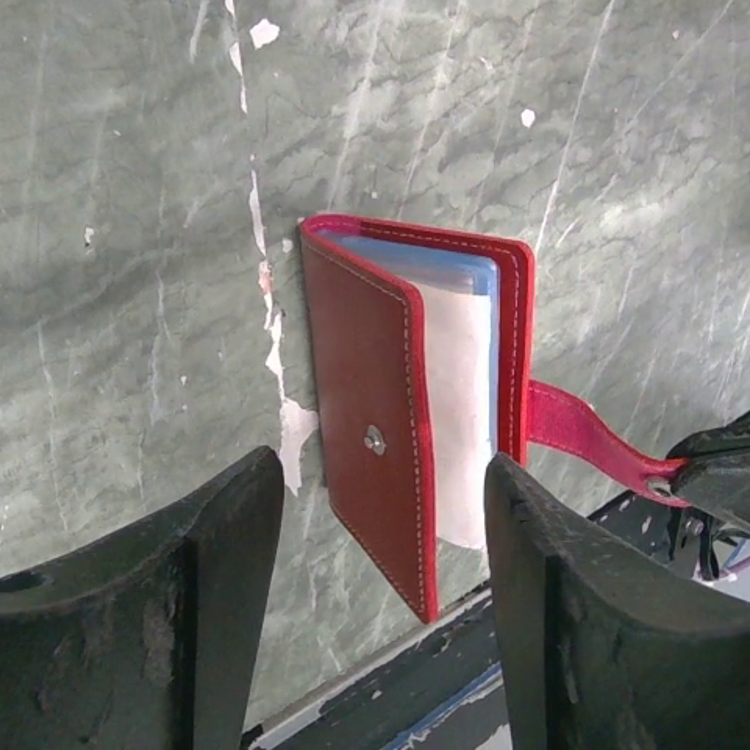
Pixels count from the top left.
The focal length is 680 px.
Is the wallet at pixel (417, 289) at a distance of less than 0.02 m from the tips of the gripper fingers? no
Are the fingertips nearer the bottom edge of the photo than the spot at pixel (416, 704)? no
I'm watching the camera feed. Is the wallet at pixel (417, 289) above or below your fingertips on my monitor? above
